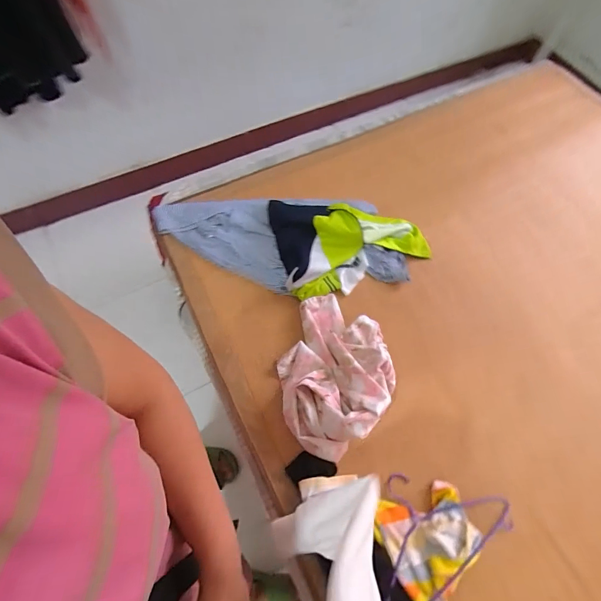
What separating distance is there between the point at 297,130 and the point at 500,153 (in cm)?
93.0

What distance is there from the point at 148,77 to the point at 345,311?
992 millimetres

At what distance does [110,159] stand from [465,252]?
4.572 ft

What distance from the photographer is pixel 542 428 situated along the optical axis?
82.7 cm

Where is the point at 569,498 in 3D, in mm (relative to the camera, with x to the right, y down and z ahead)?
(595, 438, 764)

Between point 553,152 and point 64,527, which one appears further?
point 553,152

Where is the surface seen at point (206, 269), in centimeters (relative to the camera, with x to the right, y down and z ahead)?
(-25.6, -8.7, 97.0)

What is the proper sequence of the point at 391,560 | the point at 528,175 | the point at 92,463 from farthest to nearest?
1. the point at 528,175
2. the point at 391,560
3. the point at 92,463

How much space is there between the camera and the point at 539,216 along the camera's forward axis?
42.85 inches

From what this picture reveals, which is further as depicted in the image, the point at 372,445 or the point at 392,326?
the point at 392,326

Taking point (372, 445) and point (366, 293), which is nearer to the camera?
point (372, 445)

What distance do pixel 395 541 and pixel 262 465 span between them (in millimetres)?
311

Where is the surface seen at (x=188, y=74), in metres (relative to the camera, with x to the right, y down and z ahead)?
(-0.358, -0.723, 1.122)

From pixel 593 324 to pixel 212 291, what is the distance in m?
1.048

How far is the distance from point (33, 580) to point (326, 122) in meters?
1.937

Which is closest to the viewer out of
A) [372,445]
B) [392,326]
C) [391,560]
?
[391,560]

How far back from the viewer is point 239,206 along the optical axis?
104.5 cm

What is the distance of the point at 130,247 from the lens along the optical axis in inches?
64.95

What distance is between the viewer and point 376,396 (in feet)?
2.549

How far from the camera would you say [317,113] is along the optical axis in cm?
170.0

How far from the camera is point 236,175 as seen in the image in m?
1.129

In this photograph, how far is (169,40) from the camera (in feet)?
3.176

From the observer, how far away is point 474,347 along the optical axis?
2.965ft
